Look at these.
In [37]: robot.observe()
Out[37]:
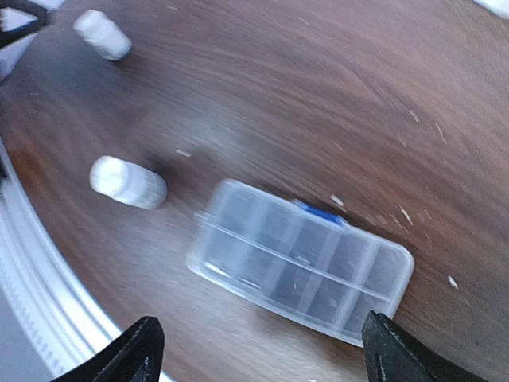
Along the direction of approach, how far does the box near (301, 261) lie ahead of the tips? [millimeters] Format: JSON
{"estimate_mm": 77}
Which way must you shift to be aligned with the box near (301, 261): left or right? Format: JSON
{"estimate": "right"}
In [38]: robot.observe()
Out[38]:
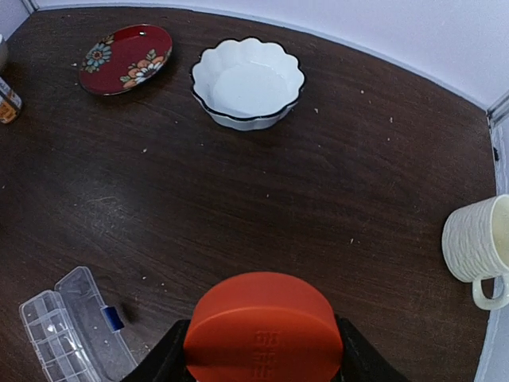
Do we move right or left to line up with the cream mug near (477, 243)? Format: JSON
{"estimate": "right"}
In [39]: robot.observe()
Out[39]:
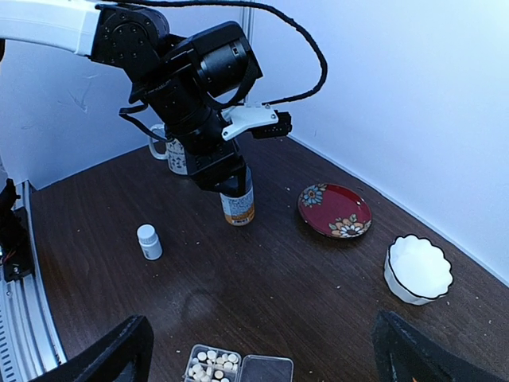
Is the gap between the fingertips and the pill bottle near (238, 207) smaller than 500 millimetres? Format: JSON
{"estimate": true}
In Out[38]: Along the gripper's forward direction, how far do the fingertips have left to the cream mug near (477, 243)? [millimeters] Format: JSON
{"estimate_mm": 119}
